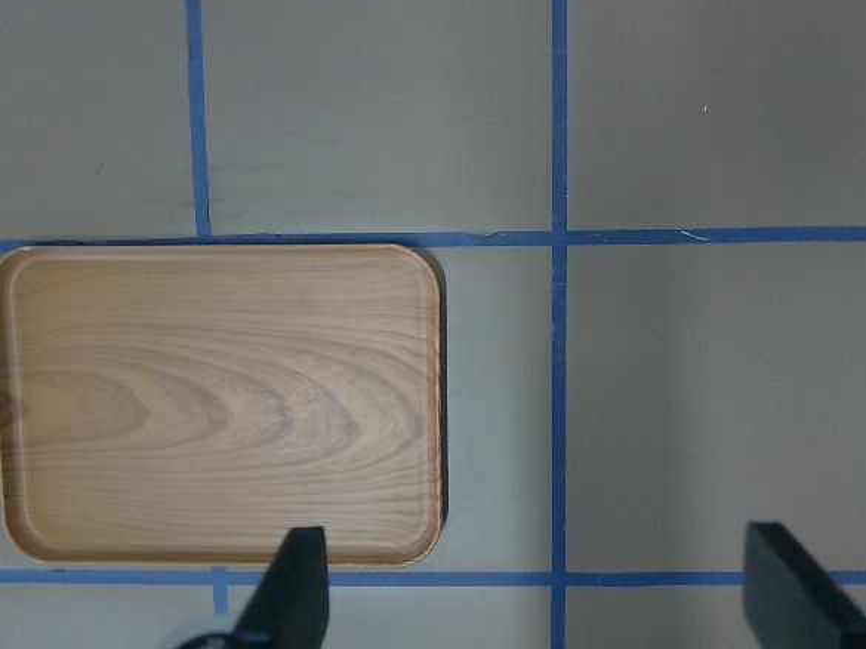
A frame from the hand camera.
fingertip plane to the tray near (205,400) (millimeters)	316
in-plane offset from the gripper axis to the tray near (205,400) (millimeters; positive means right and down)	-206, 52
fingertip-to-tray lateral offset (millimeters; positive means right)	-206
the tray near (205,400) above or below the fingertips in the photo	above
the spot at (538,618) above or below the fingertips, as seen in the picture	below
